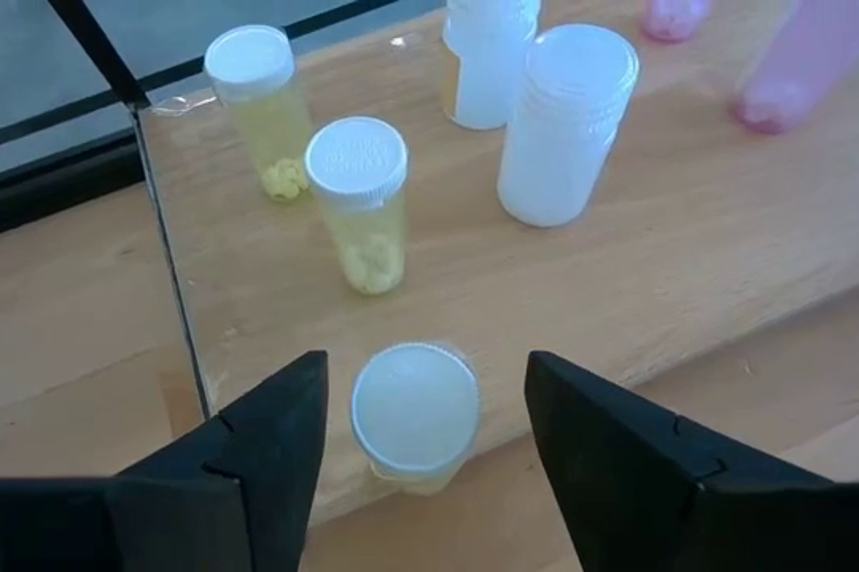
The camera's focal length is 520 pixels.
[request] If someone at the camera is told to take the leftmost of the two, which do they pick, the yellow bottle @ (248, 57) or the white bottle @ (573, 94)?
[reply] the yellow bottle
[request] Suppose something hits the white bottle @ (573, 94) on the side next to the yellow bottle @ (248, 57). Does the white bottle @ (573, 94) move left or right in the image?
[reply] right
